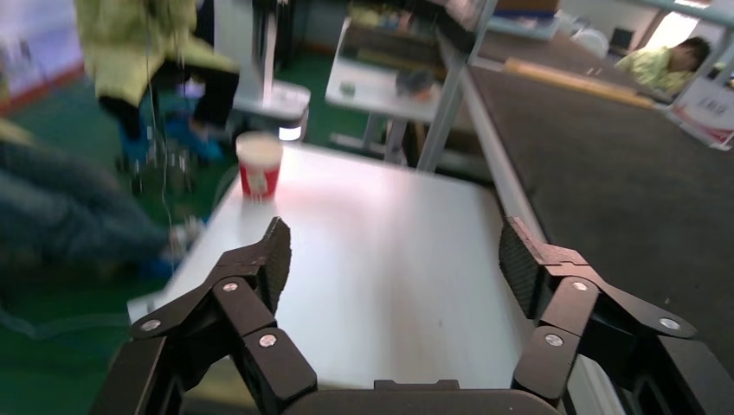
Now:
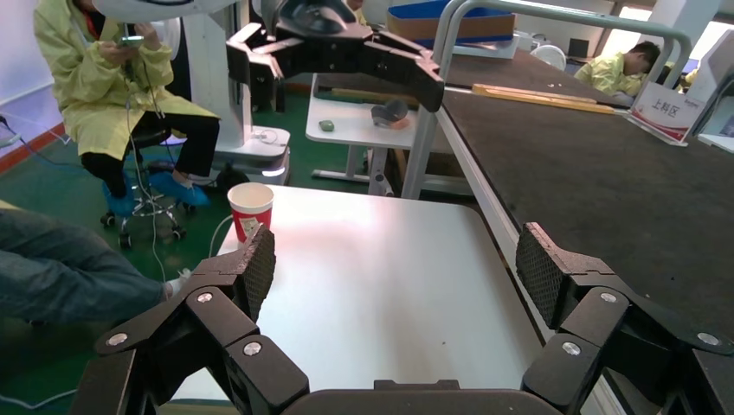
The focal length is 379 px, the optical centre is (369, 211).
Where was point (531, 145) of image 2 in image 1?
[559, 130]
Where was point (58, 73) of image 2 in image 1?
[80, 5]
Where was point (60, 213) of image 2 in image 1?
[75, 152]
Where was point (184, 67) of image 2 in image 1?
[209, 11]
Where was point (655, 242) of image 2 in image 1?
[681, 246]
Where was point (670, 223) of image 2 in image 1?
[700, 228]
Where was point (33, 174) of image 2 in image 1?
[52, 109]
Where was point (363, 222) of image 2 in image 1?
[373, 193]
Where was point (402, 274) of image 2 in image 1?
[407, 249]
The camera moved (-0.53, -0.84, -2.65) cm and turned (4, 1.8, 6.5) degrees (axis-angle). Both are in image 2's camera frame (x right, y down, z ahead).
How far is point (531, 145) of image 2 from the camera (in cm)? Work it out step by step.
Match in image 1: (559, 130)
Lens distortion: small
With the camera's turn undone = (559, 130) rotated by (-4, -1.8, -6.5) degrees = (533, 139)
Shift in y = 139 - 145 = -6 px, too small to triangulate
Depth ≈ 75.7 cm
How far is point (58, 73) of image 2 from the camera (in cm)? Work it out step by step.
Match in image 1: (80, 5)
Lens distortion: small
With the camera's turn undone = (80, 5) rotated by (-4, -1.8, -6.5) degrees = (50, 67)
Shift in x = 50 - 58 = -8 px, too small to triangulate
Depth ≈ 137.5 cm
